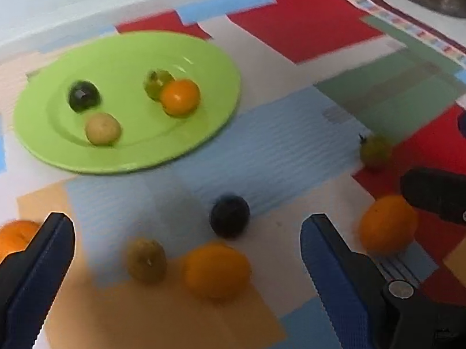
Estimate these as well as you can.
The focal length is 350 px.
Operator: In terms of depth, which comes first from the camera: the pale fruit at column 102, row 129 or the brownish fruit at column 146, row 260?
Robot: brownish fruit
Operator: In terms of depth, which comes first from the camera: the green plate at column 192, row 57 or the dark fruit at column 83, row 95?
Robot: dark fruit
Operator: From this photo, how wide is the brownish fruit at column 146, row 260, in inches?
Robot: 1.0
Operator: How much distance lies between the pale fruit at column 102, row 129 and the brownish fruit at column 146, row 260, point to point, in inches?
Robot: 4.8
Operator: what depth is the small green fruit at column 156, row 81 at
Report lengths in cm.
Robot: 31.4
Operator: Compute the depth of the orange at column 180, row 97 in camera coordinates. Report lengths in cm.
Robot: 29.4
